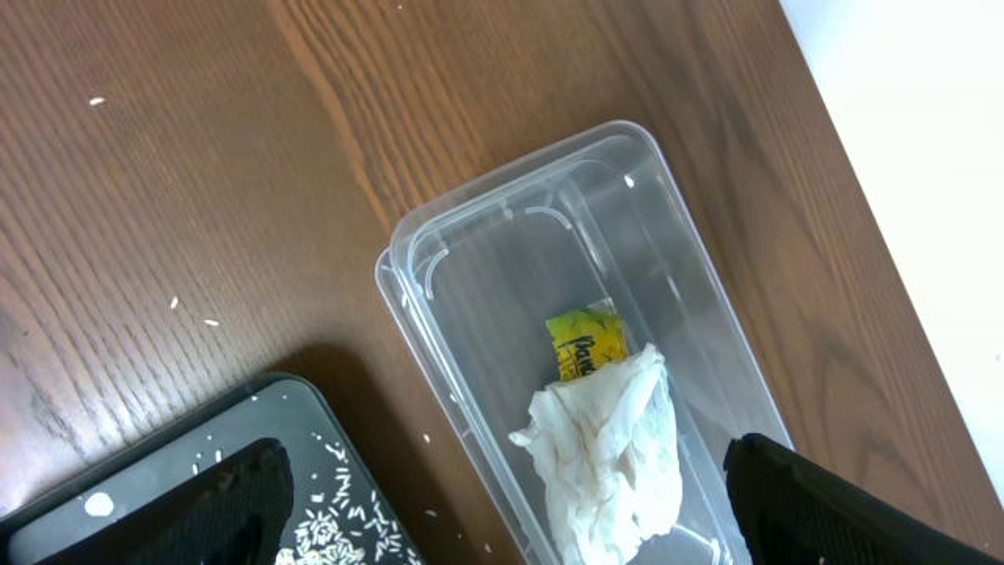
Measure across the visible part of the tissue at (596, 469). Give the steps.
True size ≈ 8.8 cm
Edge pixels: (546, 490), (675, 438)
Apparent size = √((675 − 546)² + (490 − 438)²) = 139 px
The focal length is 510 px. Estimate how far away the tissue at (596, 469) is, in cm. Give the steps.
Distance from the camera = focal length × true size ÷ apparent size = 510 × 8.8 ÷ 139 = 32.3 cm
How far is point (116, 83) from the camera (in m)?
0.27
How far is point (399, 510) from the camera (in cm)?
30.4
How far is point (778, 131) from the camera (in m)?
0.39
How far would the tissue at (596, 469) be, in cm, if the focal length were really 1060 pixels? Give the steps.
Distance from the camera = focal length × true size ÷ apparent size = 1060 × 8.8 ÷ 139 = 67.1 cm
